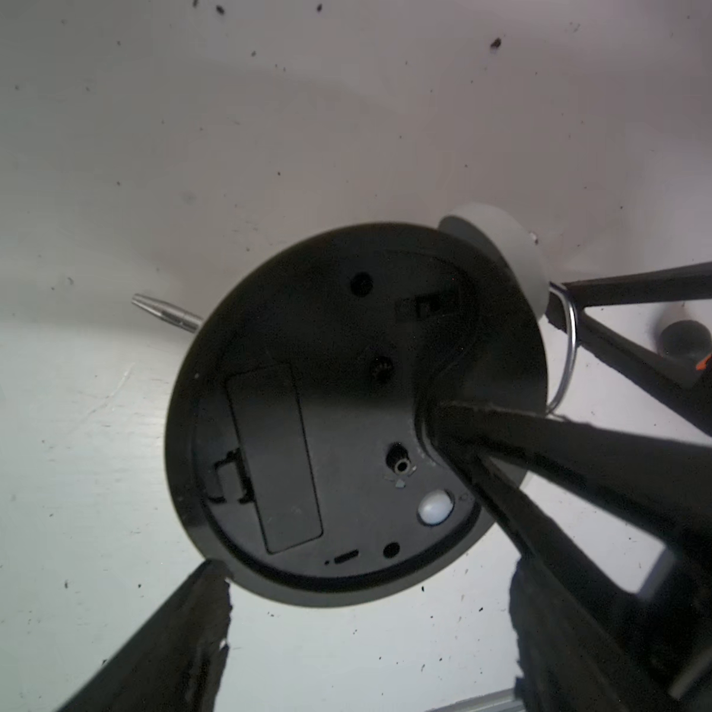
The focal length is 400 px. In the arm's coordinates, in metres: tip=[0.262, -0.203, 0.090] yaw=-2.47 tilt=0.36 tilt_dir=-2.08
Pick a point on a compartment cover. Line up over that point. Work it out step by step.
Compartment cover: pixel (274, 453)
Going straight down, the gripper lands at: (342, 503)
Gap right in the image ≈ -0.018 m
Gap up in the image ≈ 0.019 m
Image right, in the arm's axes = (cos(yaw), sin(yaw)) = (cos(-2.47), sin(-2.47)) = (-0.783, -0.622)
Image up, in the arm's axes = (-sin(yaw), cos(yaw)) = (0.622, -0.783)
Move = gap right · image right + gap up · image up = -0.018 · (-0.783, -0.622) + 0.019 · (0.622, -0.783) = (0.026, -0.004) m
Target = tip + move = (0.262, -0.203) + (0.026, -0.004) = (0.288, -0.207) m
Length of the move = √(0.026² + (-0.004)²) = 0.026 m
Lined up before the move (within 0.02 m)? 0.026 ≥ 0.02, so no
